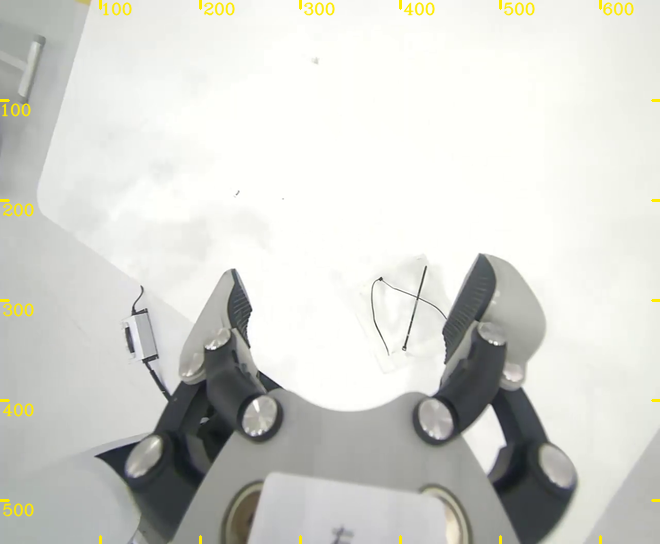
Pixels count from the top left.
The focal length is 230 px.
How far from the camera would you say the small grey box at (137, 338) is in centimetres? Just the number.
125.6
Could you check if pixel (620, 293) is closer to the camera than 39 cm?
Yes.
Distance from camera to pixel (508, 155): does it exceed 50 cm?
No.
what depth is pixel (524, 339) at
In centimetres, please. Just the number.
7.6
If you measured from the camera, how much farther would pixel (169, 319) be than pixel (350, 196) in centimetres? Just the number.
91.6
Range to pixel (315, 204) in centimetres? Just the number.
30.4
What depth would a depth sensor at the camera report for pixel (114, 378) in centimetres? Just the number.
136.2
